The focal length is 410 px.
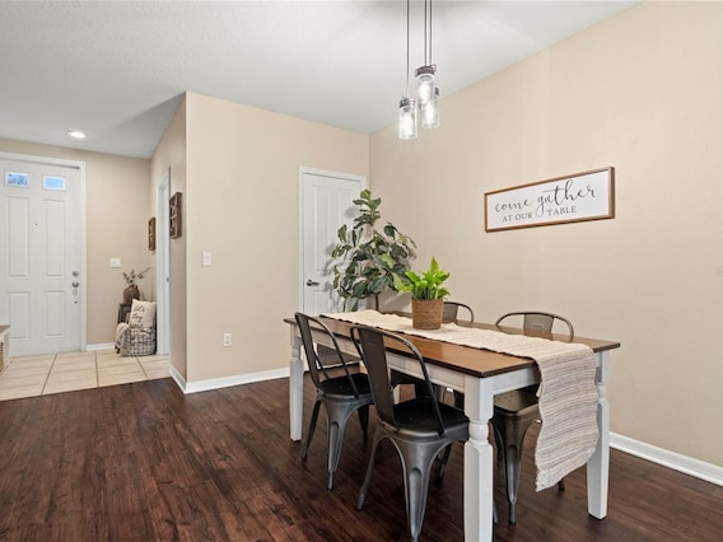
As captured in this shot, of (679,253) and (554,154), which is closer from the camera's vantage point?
(679,253)

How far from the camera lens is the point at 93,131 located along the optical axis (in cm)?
433

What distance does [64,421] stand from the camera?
280 cm

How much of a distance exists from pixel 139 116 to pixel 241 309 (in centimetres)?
215

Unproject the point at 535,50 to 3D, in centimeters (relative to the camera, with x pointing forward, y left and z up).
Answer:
(283, -120, 152)

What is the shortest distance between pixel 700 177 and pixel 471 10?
5.04 feet

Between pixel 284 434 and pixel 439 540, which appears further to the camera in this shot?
pixel 284 434

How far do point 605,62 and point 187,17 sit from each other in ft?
8.29

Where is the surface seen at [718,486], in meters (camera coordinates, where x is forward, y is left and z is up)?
(2.06, -1.78, -1.08)

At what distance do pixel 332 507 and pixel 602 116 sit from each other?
8.80 ft

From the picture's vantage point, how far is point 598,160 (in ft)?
8.42

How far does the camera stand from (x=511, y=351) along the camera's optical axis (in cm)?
163

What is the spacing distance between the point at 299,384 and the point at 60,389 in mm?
2492

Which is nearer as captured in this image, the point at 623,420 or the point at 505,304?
the point at 623,420

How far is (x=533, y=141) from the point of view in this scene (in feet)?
9.60

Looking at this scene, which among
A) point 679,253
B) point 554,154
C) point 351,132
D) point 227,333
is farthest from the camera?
point 351,132

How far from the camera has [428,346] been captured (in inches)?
69.5

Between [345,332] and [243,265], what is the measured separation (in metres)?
1.99

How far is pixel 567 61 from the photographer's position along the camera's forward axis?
271 cm

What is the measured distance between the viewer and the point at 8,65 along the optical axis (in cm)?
290

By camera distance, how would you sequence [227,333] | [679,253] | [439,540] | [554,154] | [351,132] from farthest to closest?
[351,132], [227,333], [554,154], [679,253], [439,540]

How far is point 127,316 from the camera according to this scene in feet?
16.7

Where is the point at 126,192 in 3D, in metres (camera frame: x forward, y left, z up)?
(5.34, 3.11, 1.04)
